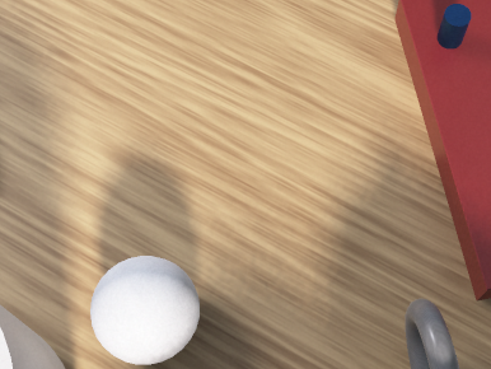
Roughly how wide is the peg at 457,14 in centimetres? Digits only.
1

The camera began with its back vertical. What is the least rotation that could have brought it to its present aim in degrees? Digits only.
68

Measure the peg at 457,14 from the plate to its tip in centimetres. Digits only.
2

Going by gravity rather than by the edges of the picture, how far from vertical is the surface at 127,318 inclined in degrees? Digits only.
68

